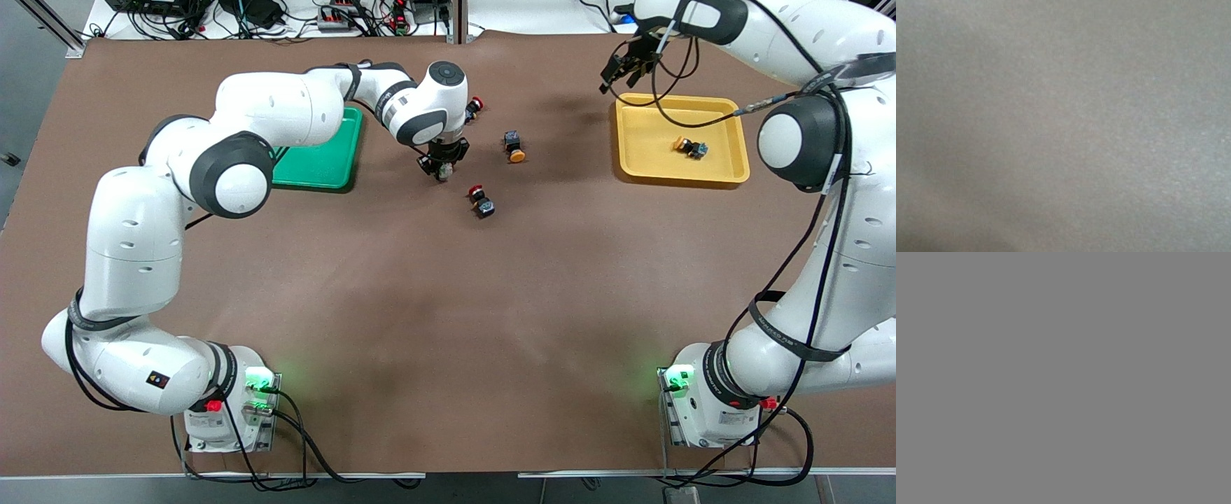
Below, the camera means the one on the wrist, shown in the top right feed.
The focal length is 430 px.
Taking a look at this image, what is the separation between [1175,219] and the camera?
0.486 feet

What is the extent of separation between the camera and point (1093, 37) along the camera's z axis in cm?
14.4

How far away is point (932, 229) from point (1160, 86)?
0.089 metres

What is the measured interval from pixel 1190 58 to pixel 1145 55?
14 mm

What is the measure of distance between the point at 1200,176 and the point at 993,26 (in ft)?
0.273

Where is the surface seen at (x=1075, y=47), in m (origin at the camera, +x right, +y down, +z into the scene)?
(0.003, -0.025, 0.143)

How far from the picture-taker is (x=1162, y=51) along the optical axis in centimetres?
14.6

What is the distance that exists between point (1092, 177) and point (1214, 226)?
0.144 ft

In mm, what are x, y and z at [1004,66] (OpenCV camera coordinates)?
(-19, -19, 142)

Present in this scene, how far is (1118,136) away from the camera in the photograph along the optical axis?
0.146 meters

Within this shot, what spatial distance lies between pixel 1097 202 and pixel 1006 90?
0.048 m

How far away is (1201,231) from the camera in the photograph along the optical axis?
14.9cm

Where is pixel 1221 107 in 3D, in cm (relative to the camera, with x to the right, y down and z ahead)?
(5.0, -0.5, 14.8)

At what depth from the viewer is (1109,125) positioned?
0.145 meters

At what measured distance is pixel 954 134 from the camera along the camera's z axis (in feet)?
0.462

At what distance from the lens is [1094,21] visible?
0.144m

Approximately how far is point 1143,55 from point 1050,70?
0.098 feet

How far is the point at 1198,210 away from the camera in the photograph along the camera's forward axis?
14.9 centimetres
